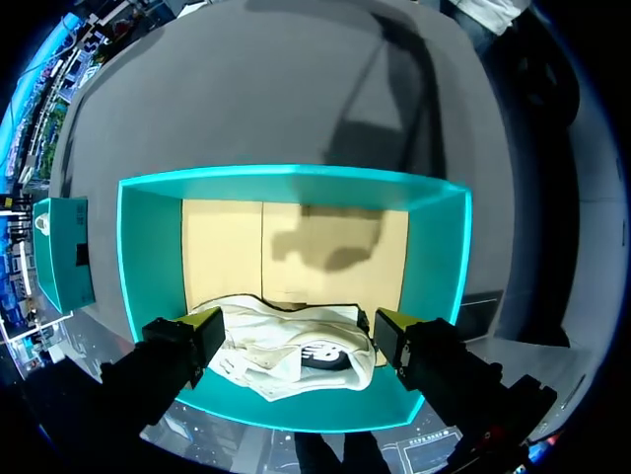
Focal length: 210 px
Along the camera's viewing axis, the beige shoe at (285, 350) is 20.7cm out.
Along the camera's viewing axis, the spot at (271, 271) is 30.1cm out.
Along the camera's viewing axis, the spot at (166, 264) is 26.1cm out.
